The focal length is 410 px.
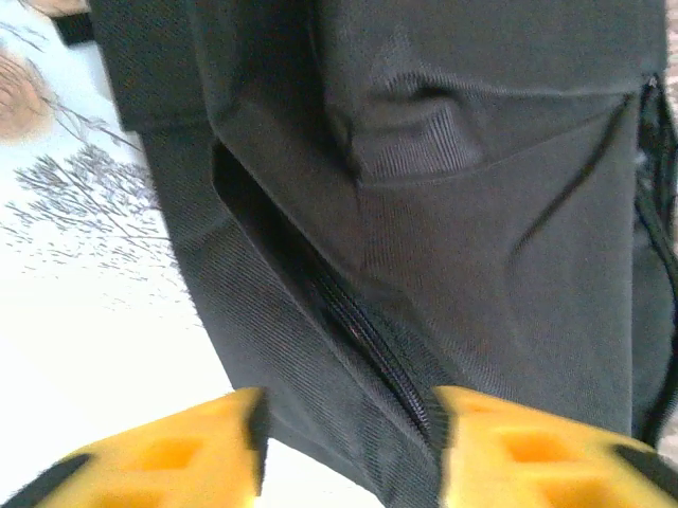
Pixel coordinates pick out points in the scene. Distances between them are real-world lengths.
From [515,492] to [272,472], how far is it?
18.5cm

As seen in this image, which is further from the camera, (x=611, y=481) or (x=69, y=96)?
(x=69, y=96)

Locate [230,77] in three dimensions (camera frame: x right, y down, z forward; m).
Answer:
(-0.025, -0.040, 0.092)

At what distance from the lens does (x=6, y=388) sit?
0.140m

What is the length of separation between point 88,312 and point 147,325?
0.072 ft

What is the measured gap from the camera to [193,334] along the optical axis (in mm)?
178

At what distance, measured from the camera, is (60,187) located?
0.144 meters

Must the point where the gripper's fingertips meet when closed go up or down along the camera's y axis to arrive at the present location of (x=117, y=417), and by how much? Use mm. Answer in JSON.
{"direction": "down", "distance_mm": 30}

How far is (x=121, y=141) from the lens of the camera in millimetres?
154

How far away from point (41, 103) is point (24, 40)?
19 millimetres

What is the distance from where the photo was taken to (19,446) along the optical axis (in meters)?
0.144

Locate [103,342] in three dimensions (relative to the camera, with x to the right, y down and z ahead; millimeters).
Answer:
(-92, 34, 157)

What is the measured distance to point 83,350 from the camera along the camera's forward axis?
0.501 feet

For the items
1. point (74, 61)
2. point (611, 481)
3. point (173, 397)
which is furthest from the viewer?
point (173, 397)

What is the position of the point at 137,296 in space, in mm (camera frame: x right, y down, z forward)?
(-81, 17, 163)

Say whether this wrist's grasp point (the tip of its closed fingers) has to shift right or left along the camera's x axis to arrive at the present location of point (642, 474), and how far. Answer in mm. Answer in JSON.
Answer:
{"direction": "right", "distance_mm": 40}

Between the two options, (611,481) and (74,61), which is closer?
(611,481)

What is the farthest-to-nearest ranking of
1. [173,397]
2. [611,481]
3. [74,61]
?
[173,397] > [74,61] > [611,481]

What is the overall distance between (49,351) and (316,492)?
15.7cm

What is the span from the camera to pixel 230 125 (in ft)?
0.307

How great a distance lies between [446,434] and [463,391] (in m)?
0.012

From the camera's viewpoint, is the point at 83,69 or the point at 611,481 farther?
the point at 83,69

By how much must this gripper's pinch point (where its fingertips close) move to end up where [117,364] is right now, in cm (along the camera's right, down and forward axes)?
(-9.0, 0.9, 6.7)

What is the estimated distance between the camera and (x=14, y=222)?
0.449 ft

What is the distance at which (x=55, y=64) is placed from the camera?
14.0 centimetres

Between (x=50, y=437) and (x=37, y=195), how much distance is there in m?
0.088

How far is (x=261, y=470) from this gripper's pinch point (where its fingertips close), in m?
0.023
